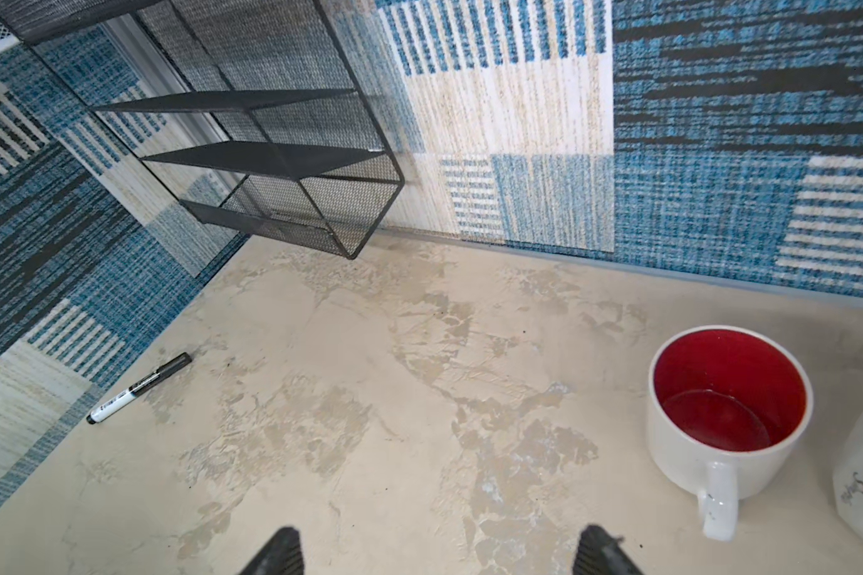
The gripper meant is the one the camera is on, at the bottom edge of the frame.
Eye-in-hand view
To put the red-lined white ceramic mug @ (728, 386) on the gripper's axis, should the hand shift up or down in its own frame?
down
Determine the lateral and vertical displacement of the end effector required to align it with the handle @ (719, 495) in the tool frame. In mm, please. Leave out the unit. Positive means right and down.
[161, 107]
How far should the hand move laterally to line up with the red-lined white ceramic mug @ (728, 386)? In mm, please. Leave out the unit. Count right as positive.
217
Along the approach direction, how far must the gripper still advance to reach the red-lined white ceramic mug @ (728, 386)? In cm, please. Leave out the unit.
19.3
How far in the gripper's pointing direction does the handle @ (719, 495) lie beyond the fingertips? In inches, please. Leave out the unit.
4.2
